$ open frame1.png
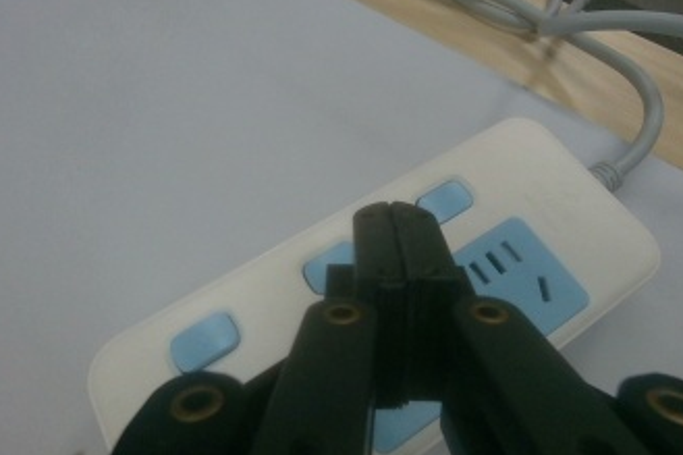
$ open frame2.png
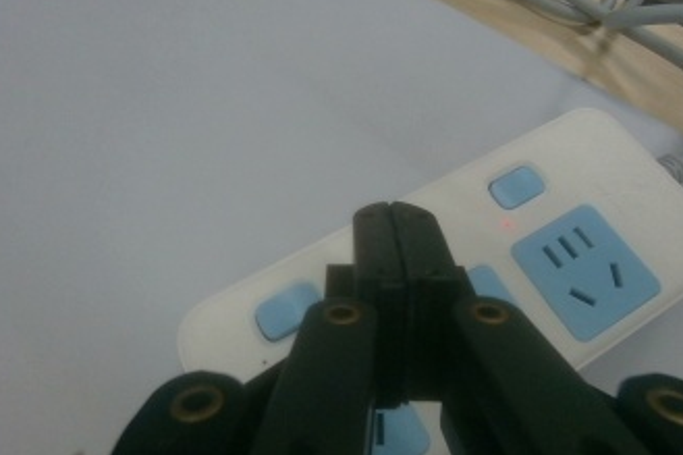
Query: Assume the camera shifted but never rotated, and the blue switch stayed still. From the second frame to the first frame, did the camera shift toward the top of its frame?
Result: yes
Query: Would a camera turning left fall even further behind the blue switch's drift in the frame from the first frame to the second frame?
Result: yes
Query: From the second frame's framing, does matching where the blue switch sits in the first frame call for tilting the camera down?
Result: no
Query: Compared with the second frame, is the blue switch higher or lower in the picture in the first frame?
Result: lower
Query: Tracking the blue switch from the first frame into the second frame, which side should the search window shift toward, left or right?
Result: right
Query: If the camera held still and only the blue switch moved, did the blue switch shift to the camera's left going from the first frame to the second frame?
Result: no
